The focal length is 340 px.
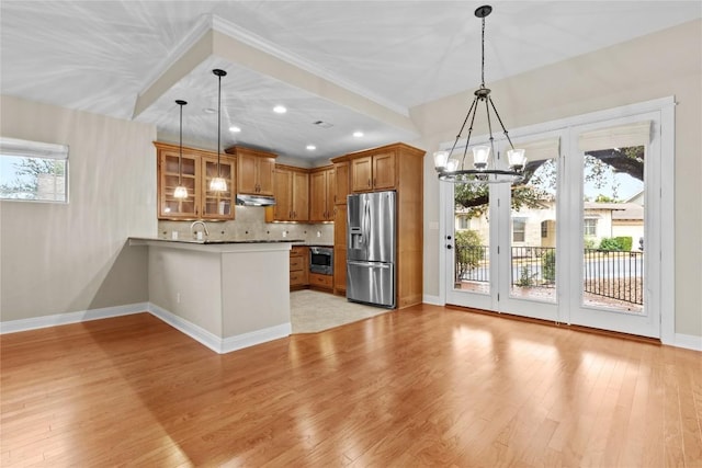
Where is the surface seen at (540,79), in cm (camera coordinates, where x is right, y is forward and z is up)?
(232, 412, 190)

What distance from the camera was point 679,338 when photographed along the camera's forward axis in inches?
134

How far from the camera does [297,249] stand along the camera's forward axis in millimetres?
6918

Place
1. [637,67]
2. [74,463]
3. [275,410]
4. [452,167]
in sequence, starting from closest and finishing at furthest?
[74,463]
[275,410]
[452,167]
[637,67]

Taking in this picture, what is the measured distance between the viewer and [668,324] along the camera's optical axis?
11.4 feet

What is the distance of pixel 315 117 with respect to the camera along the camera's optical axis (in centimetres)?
464

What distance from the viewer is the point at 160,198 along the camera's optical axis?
5.23 metres

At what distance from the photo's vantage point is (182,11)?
2.78 meters

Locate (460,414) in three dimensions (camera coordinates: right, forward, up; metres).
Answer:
(0.70, 2.17, -1.17)

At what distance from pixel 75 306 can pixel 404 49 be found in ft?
17.1

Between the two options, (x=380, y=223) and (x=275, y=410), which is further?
(x=380, y=223)

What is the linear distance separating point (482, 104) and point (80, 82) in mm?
4912

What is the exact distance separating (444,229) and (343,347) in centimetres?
269

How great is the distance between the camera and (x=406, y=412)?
2193mm

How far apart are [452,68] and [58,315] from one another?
584 centimetres

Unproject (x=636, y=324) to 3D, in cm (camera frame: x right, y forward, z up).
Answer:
(311, 366, -99)

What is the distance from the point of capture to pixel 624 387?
2523mm

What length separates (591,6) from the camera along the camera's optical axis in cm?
299

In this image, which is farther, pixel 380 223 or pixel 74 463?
pixel 380 223

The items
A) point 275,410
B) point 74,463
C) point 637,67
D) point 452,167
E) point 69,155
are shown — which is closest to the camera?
point 74,463

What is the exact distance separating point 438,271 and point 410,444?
365 cm

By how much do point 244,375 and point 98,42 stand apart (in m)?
3.28

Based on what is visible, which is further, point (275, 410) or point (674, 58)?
point (674, 58)
